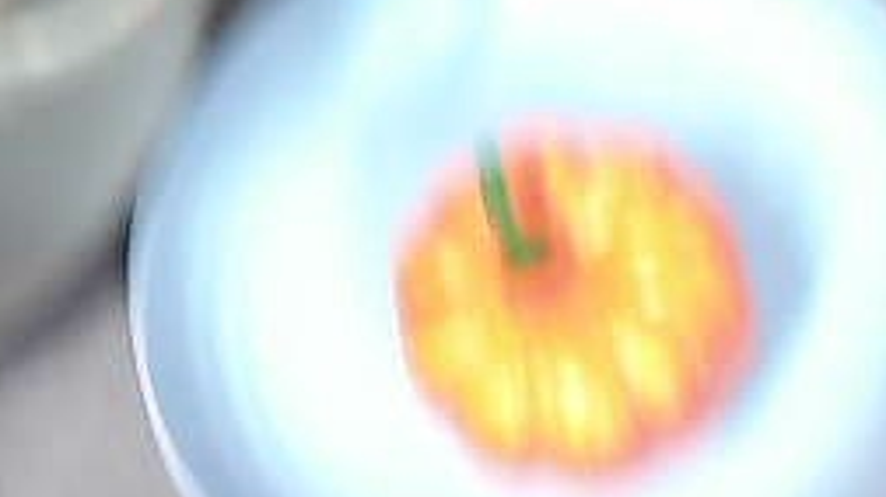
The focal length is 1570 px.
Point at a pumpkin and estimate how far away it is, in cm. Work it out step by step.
Location: (572, 292)
Endpoints: (400, 304), (747, 304)
Apparent size = 747 - 400 = 347 px
True size ~ 7.3 cm
Distance = focal length * true size / apparent size = 1570 * 7.3 / 347 = 33.0 cm
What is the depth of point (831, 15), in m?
0.382
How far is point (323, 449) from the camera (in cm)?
37.6
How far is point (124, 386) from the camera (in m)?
0.393
